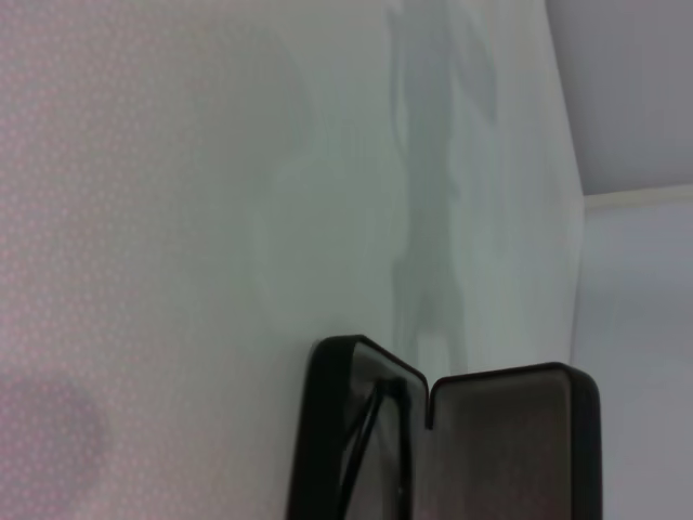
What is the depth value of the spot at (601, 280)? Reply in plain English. That's 23.8 in.
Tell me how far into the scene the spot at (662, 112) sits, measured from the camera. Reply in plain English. 25.9 in, roughly.
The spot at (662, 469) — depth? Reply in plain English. Somewhere near 17.8 in.
